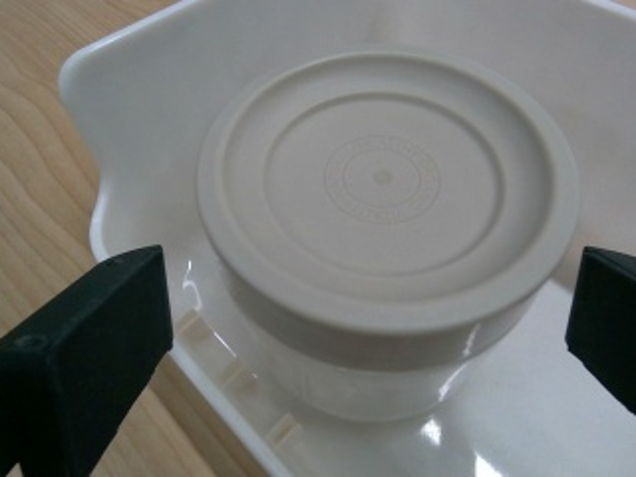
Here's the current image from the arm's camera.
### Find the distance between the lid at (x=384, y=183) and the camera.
Approx. 9.5 cm

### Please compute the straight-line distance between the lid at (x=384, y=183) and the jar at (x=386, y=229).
Approx. 1.2 cm

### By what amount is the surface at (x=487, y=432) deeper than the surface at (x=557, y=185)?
Approx. 5.7 cm

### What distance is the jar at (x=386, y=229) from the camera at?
Approx. 8.8 cm

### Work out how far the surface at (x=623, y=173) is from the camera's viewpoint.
Approx. 13.9 cm

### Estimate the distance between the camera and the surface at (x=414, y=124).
Approx. 10.3 cm

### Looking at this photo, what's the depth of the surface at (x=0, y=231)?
Approx. 20.0 cm

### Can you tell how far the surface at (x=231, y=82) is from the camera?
Approx. 15.2 cm

